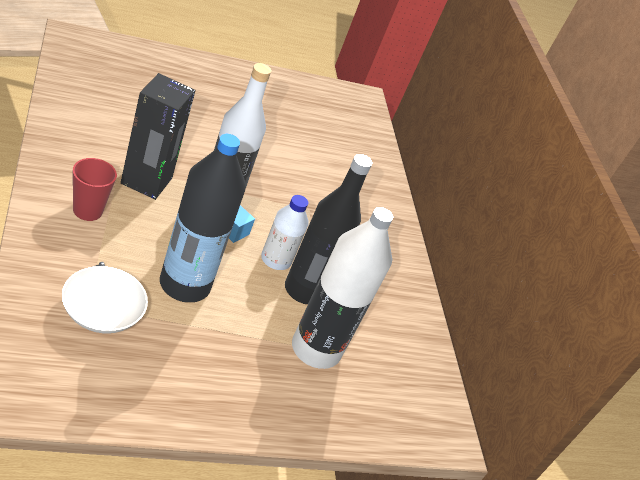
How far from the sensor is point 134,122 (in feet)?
4.840

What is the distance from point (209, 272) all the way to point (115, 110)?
1.658 ft

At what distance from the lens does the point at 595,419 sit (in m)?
2.634

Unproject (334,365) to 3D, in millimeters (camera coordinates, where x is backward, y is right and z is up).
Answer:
(-1423, 24, -206)

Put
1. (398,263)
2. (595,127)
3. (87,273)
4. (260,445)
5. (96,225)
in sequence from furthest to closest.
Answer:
(595,127) > (398,263) > (96,225) > (87,273) > (260,445)

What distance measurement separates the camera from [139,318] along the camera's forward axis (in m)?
1.319

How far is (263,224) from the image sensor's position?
1613 mm

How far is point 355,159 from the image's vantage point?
132.8cm

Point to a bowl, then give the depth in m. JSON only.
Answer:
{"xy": [104, 299], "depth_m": 1.366}

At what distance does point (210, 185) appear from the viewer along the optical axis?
49.66 inches

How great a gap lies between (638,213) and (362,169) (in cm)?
121.1

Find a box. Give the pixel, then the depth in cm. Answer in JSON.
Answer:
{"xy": [157, 135], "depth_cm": 147.8}

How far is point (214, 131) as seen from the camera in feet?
5.795

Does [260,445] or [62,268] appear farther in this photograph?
[62,268]

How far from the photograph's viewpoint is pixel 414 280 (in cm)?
163.6

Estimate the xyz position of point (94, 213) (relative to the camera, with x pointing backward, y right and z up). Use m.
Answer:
(-1.470, -0.383, 0.045)

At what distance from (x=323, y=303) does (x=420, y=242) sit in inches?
17.81

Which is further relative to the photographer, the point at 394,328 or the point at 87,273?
the point at 394,328

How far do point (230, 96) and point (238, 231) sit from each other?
0.448 metres
